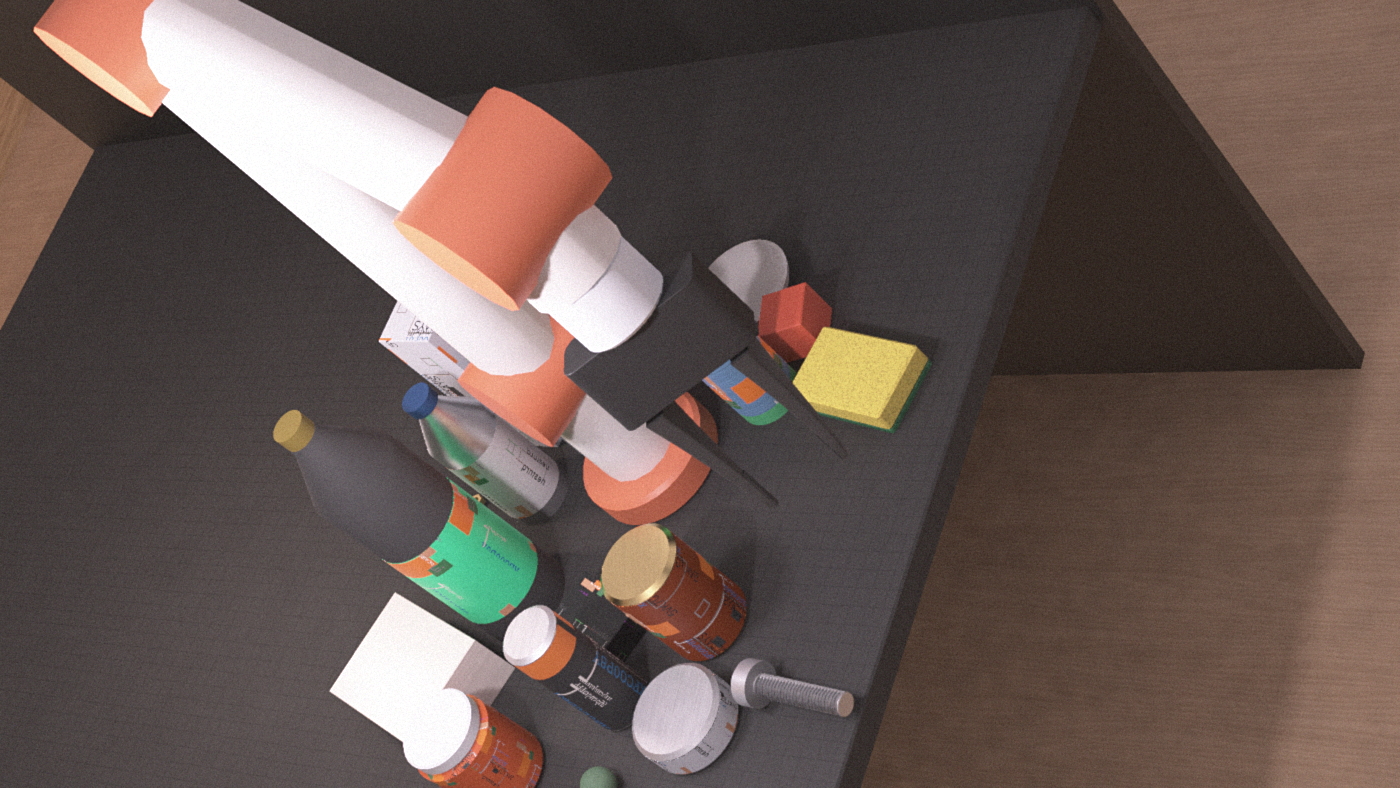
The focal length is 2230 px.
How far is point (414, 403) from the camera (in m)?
1.933
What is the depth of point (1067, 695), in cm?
236.7
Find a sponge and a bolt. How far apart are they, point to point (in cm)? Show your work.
Sponge: at (861, 378), depth ≈ 184.8 cm
Bolt: at (768, 686), depth ≈ 173.1 cm
Difference across the image ≈ 25.4 cm
Depth difference = 184.8 - 173.1 = 11.7 cm
Total distance = √(difference across the image² + depth difference²) = √(25.4² + 11.7²) = 28.0 cm
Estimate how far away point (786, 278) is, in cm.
197.4
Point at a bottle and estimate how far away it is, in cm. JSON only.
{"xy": [488, 454], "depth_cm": 196.2}
